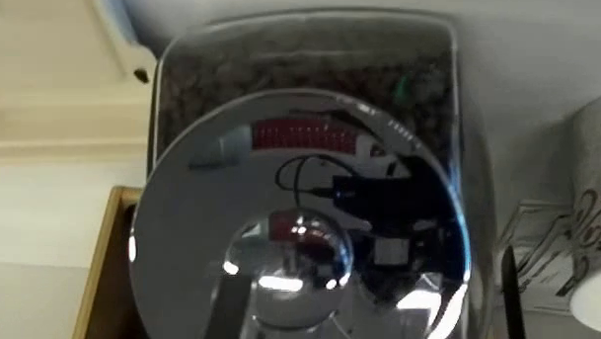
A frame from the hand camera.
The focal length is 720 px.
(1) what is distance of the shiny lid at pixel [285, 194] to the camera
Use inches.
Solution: It's roughly 10.6 in from the lens.
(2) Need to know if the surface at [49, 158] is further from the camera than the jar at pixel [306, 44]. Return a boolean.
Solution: True
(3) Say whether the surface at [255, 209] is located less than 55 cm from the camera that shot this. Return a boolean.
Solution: True
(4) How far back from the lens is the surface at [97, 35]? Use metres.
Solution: Somewhere near 0.394 m.
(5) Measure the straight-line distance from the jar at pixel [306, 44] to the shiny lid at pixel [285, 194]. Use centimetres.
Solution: approx 7.5 cm
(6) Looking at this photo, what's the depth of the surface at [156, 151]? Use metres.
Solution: It's 0.314 m away.
